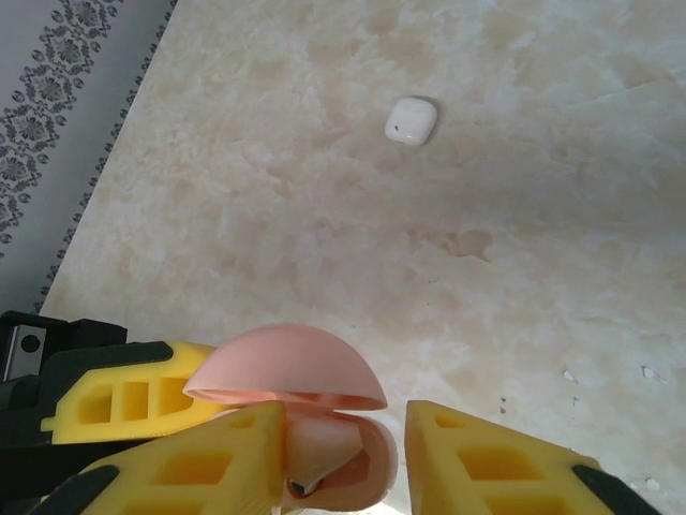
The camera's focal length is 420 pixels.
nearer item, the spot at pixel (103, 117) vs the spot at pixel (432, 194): spot at pixel (432, 194)
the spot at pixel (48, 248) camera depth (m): 0.618
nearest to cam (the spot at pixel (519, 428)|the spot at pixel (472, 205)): spot at pixel (519, 428)
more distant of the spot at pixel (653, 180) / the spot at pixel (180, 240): spot at pixel (180, 240)
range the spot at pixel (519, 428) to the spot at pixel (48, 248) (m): 0.660
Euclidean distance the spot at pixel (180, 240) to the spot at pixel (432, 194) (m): 0.298
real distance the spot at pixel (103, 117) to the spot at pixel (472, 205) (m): 0.577
